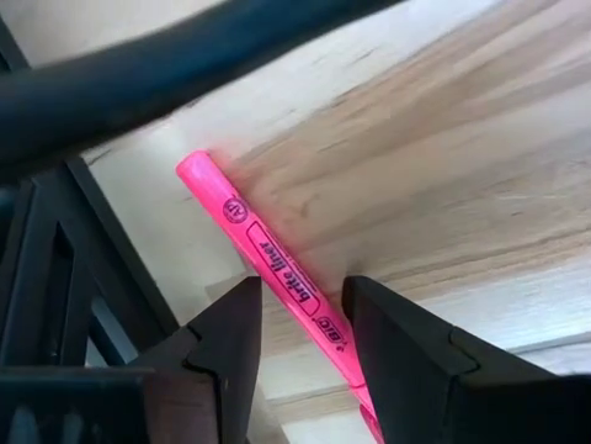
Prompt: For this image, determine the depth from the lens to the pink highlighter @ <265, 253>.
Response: 0.097 meters

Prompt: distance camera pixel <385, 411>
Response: 0.084 meters

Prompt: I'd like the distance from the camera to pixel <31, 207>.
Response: 0.087 meters

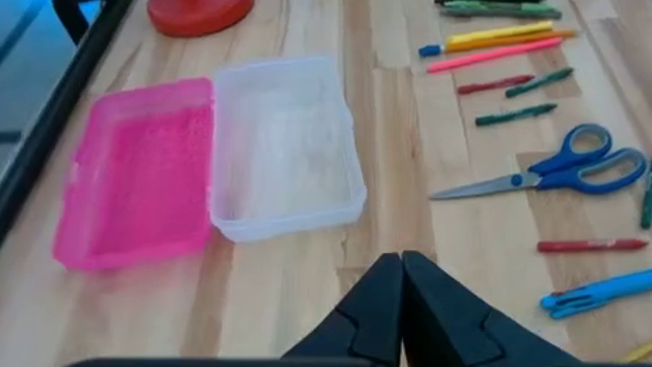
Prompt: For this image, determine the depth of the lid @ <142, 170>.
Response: 0.477 meters

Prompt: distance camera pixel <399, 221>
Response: 0.400 meters

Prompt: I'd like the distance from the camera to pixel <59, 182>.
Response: 0.487 meters

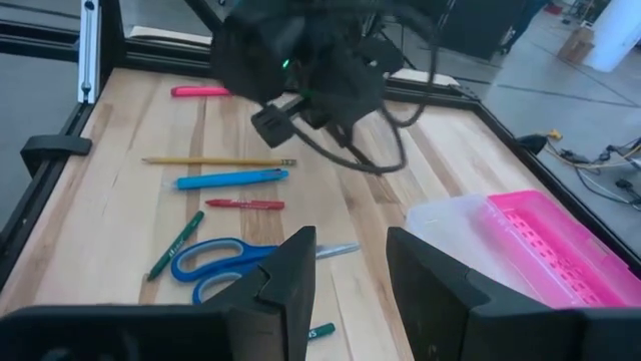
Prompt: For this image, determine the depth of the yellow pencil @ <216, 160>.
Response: 0.414 meters

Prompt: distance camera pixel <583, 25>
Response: 4.404 meters

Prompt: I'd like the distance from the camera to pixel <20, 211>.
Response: 0.303 meters

